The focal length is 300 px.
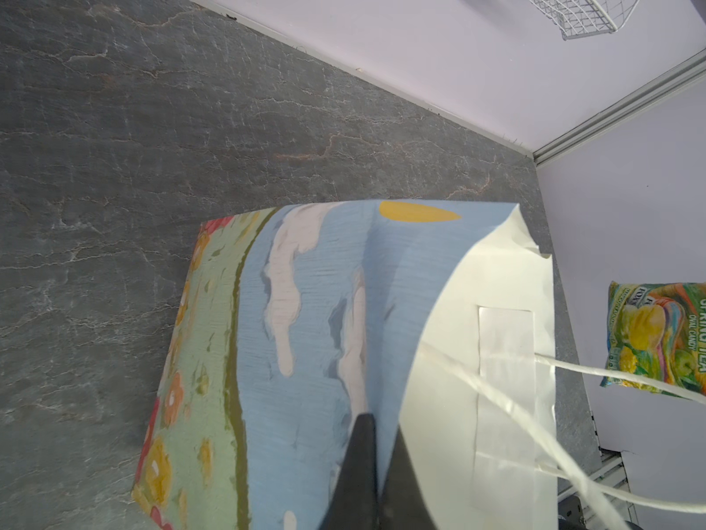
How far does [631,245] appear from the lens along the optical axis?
2.051 feet

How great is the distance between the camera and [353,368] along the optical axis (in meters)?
0.10

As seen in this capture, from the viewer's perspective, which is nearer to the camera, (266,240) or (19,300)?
(266,240)

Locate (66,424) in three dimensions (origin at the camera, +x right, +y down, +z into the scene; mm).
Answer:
(-238, 124, 262)

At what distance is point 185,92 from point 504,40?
523 mm

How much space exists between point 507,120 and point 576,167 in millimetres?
221

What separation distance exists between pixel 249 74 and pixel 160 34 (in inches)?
4.11

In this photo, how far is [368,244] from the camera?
0.11 metres

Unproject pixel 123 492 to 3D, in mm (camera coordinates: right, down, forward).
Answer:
(-196, 182, 268)

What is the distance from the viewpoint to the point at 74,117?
0.32 metres

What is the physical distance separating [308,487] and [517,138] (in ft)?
2.85

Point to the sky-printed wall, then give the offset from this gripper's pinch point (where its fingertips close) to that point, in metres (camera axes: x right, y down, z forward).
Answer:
(308,298), offset (-0.023, -0.037, 0.023)

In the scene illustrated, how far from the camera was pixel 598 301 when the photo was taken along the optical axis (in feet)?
2.19

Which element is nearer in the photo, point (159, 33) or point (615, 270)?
point (159, 33)

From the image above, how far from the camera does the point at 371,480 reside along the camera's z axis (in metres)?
0.07

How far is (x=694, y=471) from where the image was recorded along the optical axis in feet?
1.76

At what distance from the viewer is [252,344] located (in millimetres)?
137

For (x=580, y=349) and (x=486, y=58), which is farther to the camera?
(x=580, y=349)
